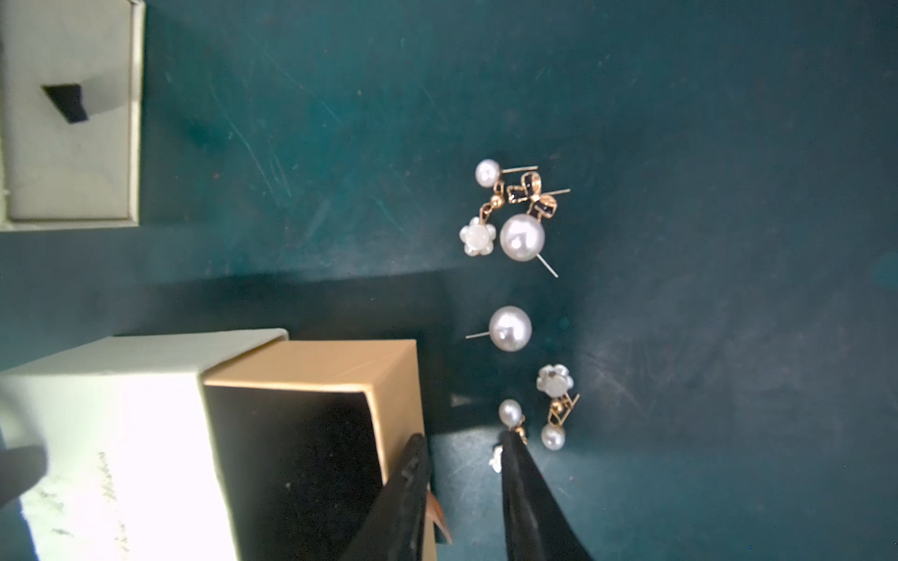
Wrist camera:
Input: Which horizontal direction does the pearl earring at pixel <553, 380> take toward the box at pixel <135, 407> in this image, right or left?
Output: left
Input: Should the gripper move down or up in the image to stay away from the box at pixel <135, 407>?
Output: down
